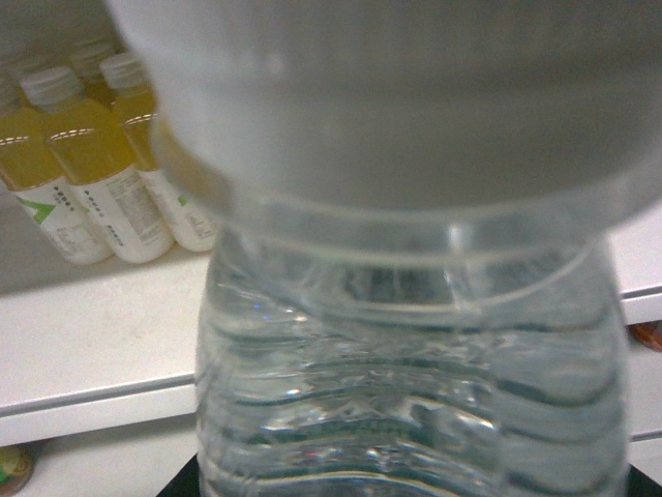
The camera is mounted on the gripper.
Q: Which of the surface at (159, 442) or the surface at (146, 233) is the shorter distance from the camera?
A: The surface at (146, 233)
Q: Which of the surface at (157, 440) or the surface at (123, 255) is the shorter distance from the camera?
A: The surface at (123, 255)
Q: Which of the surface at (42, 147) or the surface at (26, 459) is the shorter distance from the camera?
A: The surface at (42, 147)
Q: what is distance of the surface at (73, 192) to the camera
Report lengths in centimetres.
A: Approx. 37.1 cm
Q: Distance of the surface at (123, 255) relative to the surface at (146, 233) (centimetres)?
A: Approx. 3.4 cm
